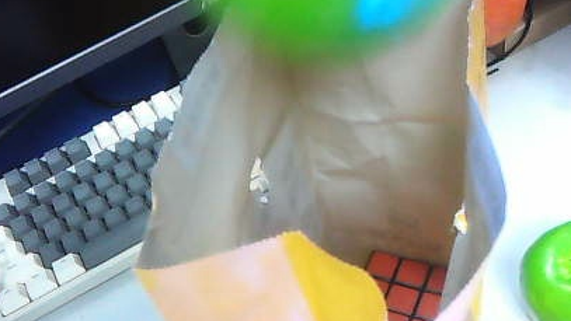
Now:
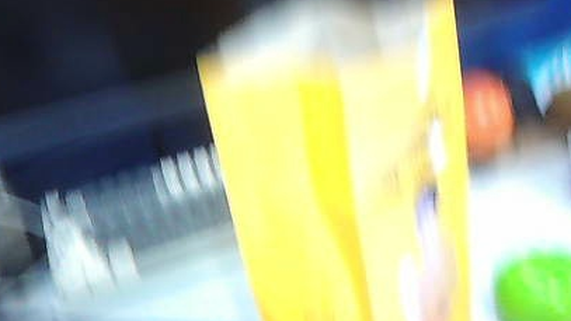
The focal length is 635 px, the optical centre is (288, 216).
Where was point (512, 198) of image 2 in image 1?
[530, 114]
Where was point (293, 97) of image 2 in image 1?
[249, 294]
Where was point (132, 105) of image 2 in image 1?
[29, 101]
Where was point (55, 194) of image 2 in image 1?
out of view
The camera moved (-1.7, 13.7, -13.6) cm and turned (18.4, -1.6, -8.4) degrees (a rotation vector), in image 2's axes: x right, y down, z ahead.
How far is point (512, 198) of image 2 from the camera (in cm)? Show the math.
Match in image 1: (530, 114)
Lens distortion: small
Corrected for the turn = (530, 114) rotated by (-18.4, 1.6, 8.4) degrees = (550, 358)
Parallax in y = 358 − 198 = 160 px
Pixels from centre = 358 − 216 = 142 px
Depth = (focal length × move down − pixels from centre × move ahead) / parallax = (635 × 13.7 − 142 × (-13.6)) / 160 = (8699.5 − (-1931.2)) / 160 = 10630.7 / 160 = 66.4 cm
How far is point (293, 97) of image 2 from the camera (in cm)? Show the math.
Match in image 1: (249, 294)
Lens distortion: small
Corrected for the turn = (249, 294) rotated by (-18.4, 1.6, 8.4) degrees = (236, 510)
Parallax in y = 510 − 97 = 413 px
Pixels from centre = 510 − 216 = 294 px
Depth = (focal length × move down − pixels from centre × move ahead) / parallax = (635 × 13.7 − 294 × (-13.6)) / 413 = (8699.5 − (-3998.4)) / 413 = 12697.9 / 413 = 30.7 cm
